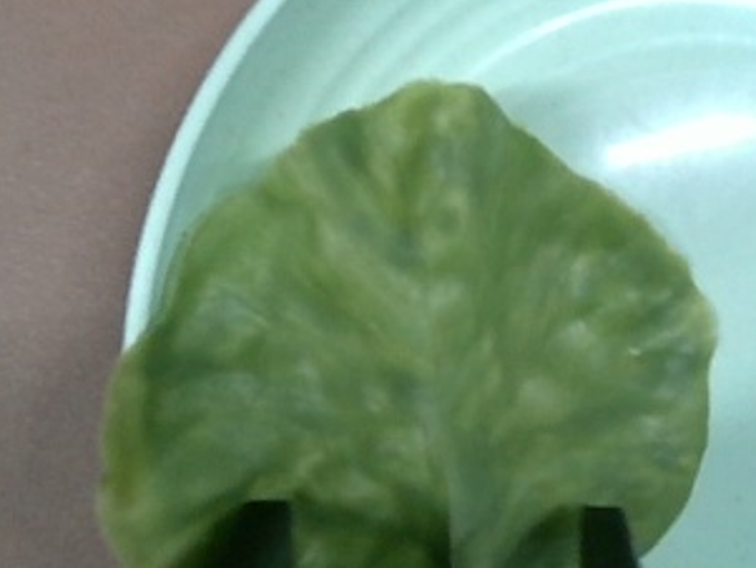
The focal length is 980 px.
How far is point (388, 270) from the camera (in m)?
0.146
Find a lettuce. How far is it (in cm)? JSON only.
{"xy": [423, 338], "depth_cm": 14.6}
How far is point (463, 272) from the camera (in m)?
0.149
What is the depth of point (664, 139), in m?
0.178
